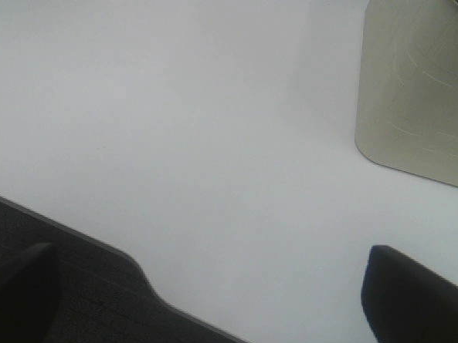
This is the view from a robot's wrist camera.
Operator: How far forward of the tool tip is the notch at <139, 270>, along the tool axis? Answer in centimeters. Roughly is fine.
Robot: 19 centimeters
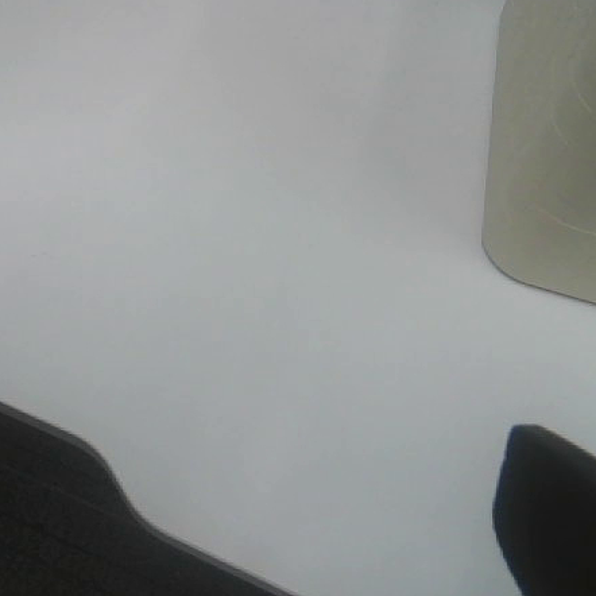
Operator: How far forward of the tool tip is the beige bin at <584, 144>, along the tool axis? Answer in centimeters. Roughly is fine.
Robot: 22 centimeters
